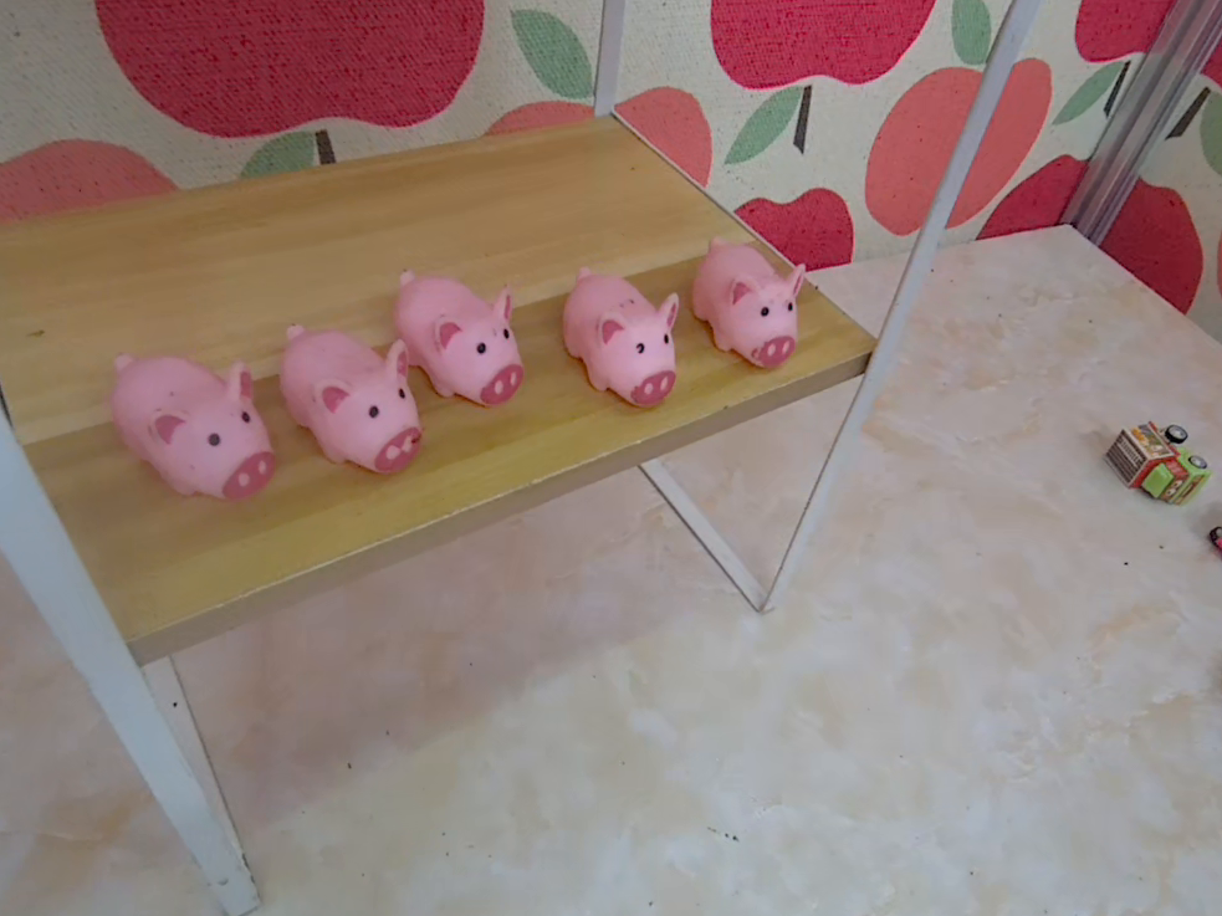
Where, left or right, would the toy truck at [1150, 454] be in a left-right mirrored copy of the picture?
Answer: left
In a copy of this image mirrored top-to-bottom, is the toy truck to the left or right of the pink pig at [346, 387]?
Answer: right
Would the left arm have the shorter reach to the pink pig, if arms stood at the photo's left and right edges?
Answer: yes
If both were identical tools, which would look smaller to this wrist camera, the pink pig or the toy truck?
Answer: the toy truck
